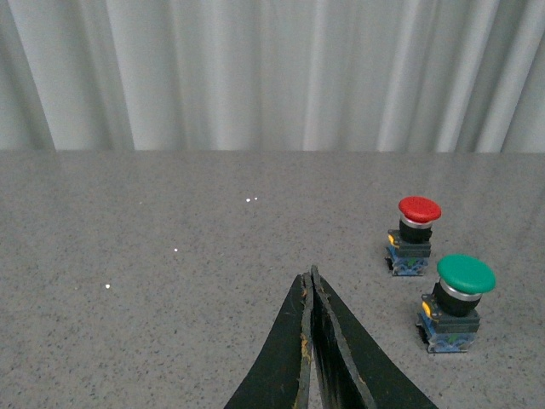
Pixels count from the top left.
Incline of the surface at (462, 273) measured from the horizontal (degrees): 5
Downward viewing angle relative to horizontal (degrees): 30
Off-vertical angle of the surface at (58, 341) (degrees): 90
